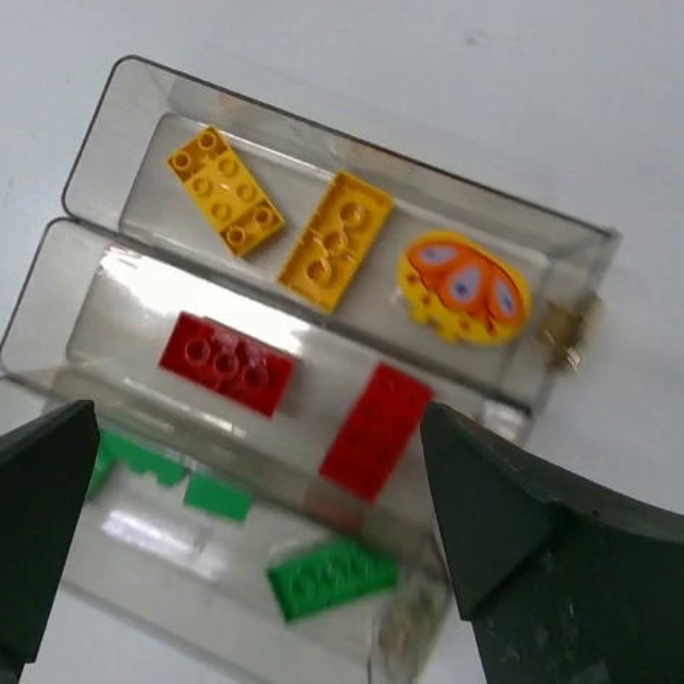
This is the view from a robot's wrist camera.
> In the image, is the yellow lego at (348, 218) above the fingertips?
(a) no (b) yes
b
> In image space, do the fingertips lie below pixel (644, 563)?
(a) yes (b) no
b
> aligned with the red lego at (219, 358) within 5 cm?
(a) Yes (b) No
b
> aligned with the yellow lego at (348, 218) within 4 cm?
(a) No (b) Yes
a
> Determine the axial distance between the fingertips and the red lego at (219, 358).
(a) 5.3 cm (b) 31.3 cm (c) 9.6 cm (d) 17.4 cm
c
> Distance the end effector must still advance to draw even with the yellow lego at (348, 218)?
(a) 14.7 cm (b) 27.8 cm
a
